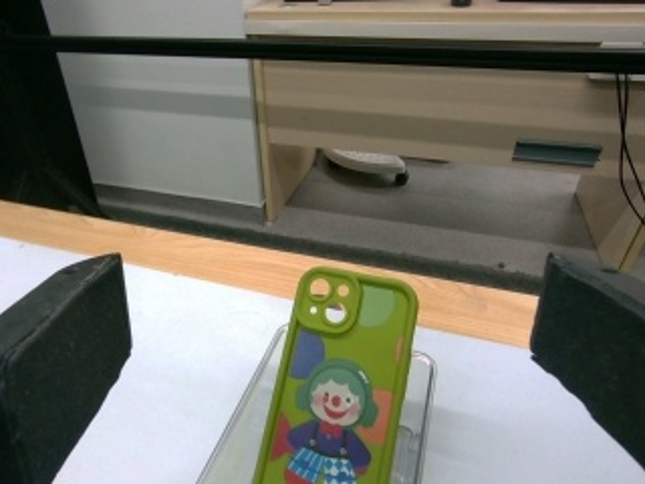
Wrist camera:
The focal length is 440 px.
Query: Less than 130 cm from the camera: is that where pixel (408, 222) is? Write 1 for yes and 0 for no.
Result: 0
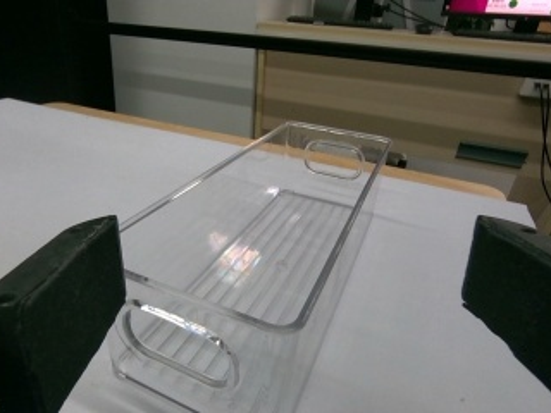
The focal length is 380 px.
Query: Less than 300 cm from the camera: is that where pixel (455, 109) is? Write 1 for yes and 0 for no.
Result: 1
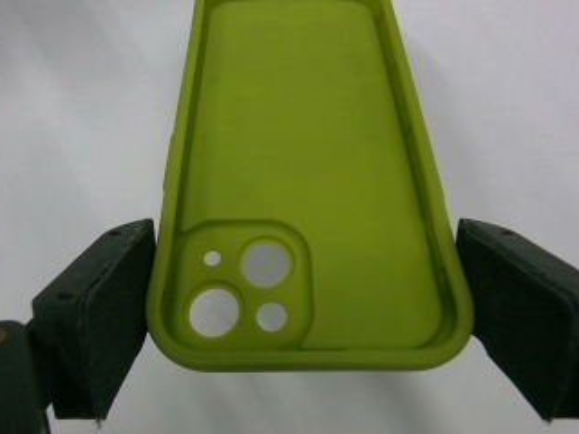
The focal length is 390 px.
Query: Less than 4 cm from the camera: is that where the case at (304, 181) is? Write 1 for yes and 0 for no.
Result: 0
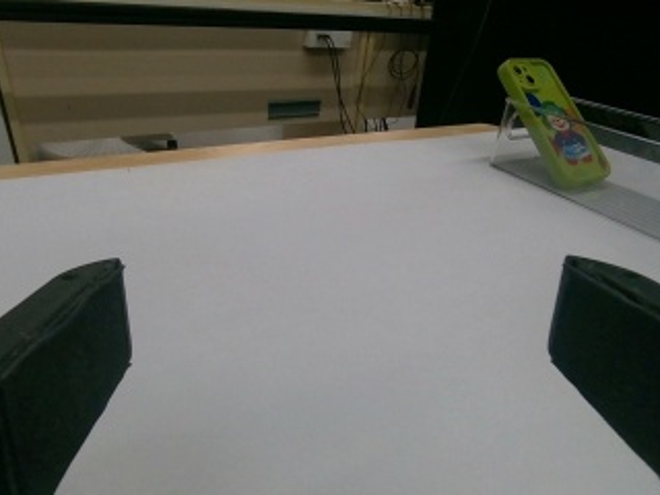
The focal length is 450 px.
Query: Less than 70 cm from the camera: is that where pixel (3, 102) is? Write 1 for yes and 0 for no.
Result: 0
